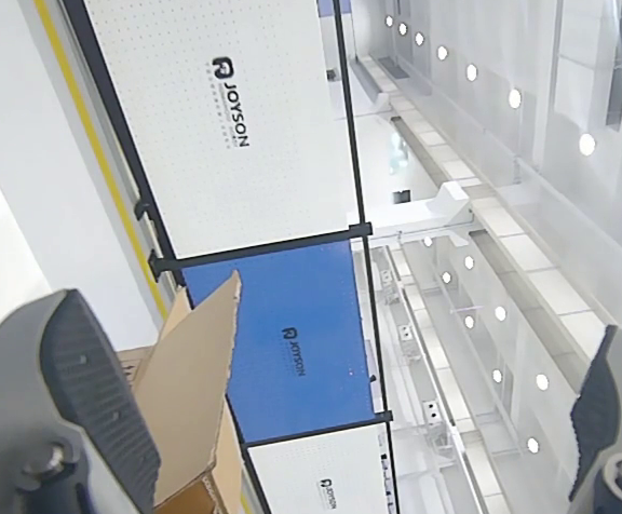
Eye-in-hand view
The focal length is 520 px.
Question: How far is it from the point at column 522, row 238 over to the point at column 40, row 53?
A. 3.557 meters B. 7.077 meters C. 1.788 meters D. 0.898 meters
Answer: B.

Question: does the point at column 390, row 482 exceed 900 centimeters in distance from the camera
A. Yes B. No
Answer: B.

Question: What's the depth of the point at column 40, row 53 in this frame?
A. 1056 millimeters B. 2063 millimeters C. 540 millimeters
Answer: B.

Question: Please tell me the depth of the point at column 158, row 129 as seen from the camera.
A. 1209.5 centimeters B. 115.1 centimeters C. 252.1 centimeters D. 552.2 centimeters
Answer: C.

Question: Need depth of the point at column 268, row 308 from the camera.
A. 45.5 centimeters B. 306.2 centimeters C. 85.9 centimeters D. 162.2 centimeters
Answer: B.

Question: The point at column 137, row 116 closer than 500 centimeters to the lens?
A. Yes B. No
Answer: A.

